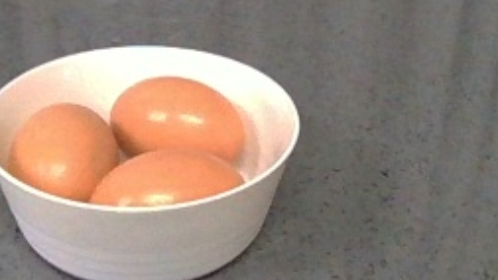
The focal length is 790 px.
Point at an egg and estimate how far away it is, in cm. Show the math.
Location: (178, 117)
Edge pixels: (111, 110), (246, 126)
Apparent size = √((246 - 111)² + (126 - 110)²) = 136 px
Physical size ≈ 5.6 cm
Distance from the camera = focal length × physical size / apparent size = 790 × 5.6 / 136 = 32.5 cm
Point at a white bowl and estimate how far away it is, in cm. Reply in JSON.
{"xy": [140, 239], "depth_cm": 25.4}
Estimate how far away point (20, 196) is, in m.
0.262
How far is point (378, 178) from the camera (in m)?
0.344
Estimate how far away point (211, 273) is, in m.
0.288
